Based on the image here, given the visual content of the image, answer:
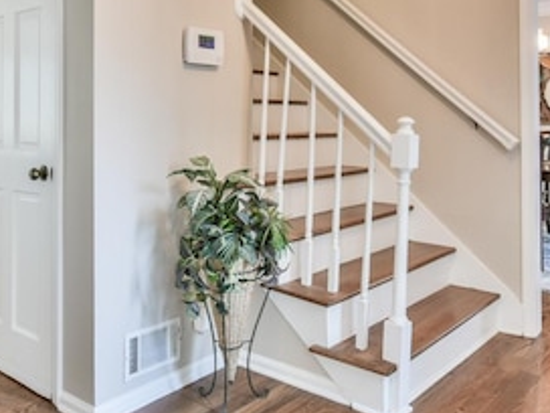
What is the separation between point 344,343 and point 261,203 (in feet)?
2.17

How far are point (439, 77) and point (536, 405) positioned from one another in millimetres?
1631

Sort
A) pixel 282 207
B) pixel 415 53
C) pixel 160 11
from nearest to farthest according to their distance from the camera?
pixel 160 11, pixel 282 207, pixel 415 53

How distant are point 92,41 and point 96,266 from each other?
80cm

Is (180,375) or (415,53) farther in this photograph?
(415,53)

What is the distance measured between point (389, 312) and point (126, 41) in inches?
62.3

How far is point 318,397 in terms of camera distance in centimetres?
253

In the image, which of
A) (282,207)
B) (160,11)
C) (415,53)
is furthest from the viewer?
(415,53)

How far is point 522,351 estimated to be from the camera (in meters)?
3.00

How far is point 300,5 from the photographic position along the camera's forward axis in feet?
12.2

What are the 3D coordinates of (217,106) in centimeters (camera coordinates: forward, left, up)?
(263, 25, 44)

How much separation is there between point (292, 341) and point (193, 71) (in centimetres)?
117

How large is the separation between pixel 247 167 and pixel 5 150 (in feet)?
3.42

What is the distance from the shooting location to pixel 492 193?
3.19 m

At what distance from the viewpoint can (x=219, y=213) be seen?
7.53 feet

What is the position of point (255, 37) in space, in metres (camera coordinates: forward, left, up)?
(2.83, 0.09, 0.80)

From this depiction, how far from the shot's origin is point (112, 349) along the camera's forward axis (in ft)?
7.73

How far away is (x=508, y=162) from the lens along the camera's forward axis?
3.11 metres

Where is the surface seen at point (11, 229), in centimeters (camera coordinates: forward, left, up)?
(265, 111, -9)

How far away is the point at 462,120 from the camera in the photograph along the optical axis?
10.6ft

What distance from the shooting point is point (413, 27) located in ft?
10.9

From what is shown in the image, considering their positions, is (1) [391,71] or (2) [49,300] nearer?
(2) [49,300]

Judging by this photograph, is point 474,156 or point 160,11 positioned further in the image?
point 474,156
